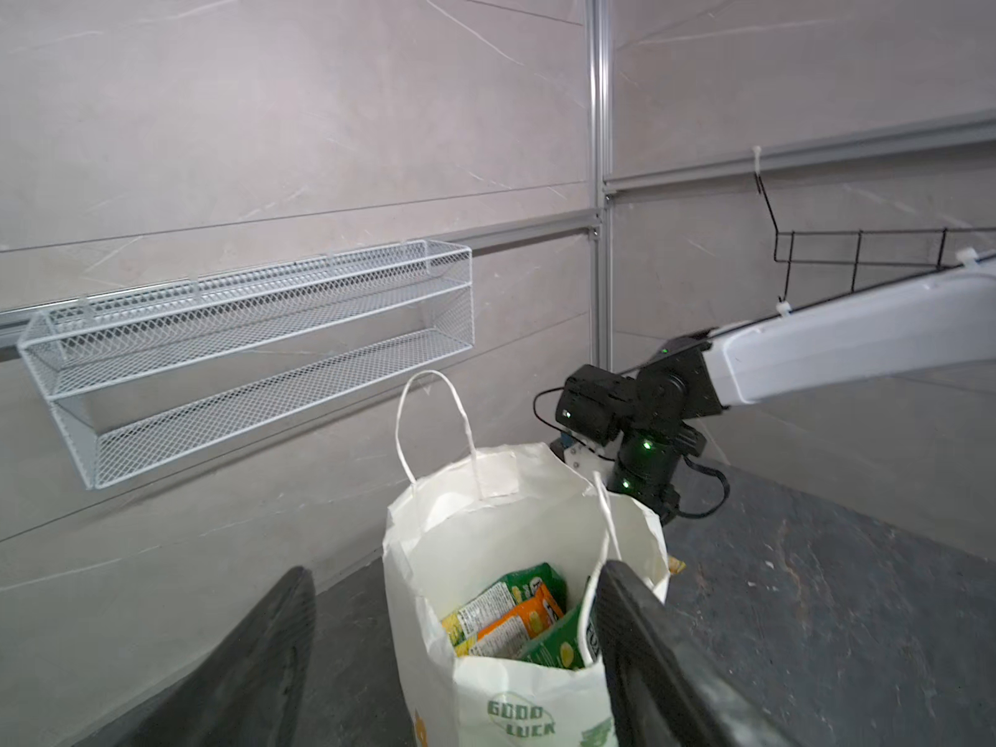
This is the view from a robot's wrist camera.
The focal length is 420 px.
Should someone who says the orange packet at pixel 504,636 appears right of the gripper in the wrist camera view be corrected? no
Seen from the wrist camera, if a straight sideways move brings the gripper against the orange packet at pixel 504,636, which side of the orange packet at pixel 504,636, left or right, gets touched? left
